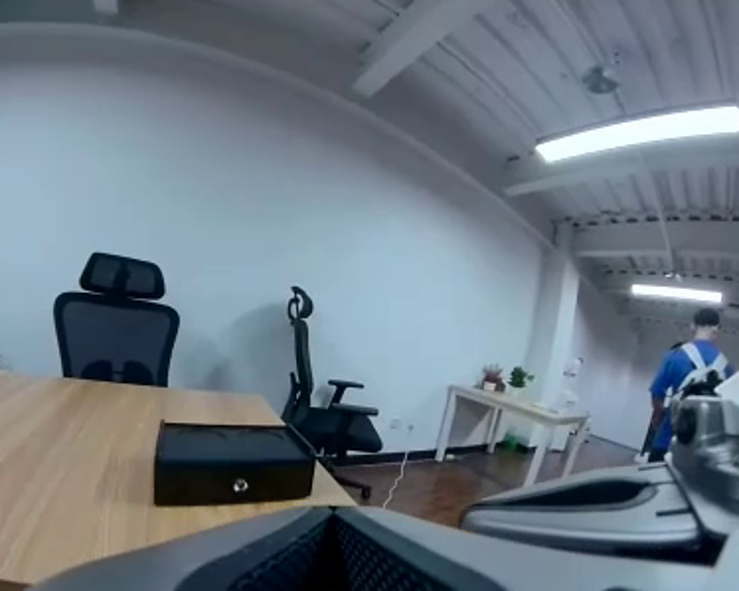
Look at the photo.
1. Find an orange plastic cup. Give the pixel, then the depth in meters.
orange plastic cup not found
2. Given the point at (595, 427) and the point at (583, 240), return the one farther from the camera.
the point at (595, 427)
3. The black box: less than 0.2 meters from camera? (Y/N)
N
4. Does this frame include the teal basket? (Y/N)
N
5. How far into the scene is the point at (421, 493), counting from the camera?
1.87 meters
